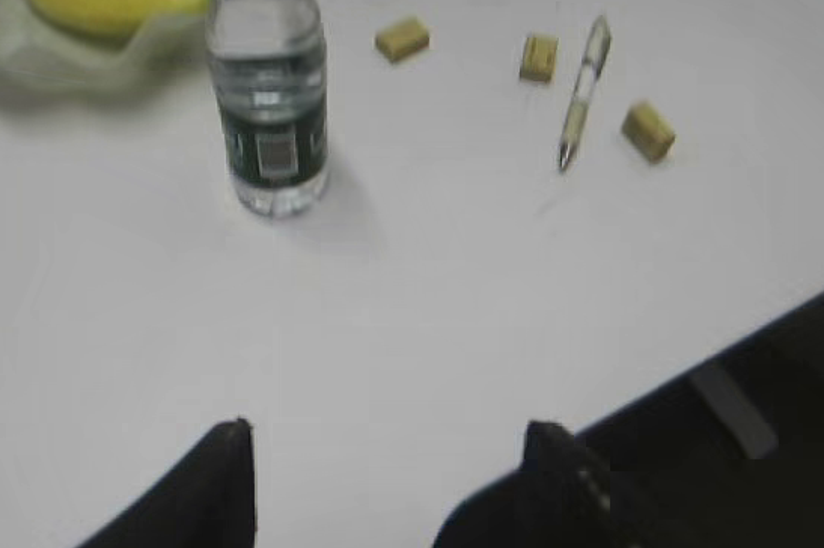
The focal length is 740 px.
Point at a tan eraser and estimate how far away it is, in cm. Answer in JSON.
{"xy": [407, 38], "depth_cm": 50.4}
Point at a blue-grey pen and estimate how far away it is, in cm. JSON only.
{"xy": [598, 45], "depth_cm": 52.0}
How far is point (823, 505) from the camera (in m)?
1.034
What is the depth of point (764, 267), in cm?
42.4
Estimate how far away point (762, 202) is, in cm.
44.9
